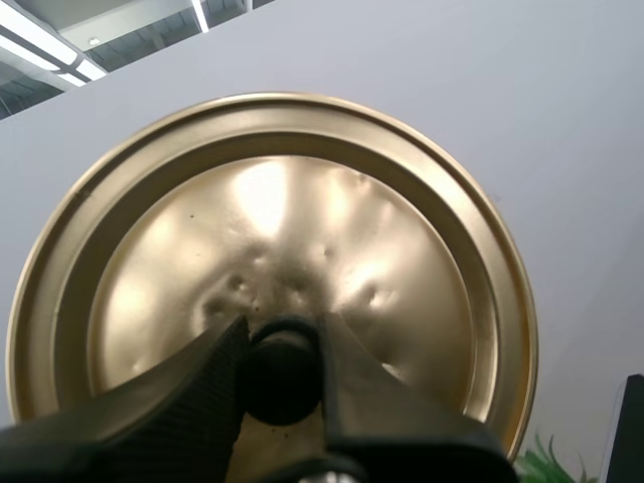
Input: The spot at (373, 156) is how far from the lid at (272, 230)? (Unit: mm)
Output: 55mm
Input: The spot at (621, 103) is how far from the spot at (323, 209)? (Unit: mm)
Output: 432mm
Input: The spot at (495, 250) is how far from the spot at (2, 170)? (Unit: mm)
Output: 414mm
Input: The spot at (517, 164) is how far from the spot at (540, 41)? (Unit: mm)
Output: 129mm
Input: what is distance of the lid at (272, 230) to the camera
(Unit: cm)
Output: 16.9cm
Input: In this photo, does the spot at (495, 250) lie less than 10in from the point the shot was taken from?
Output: yes
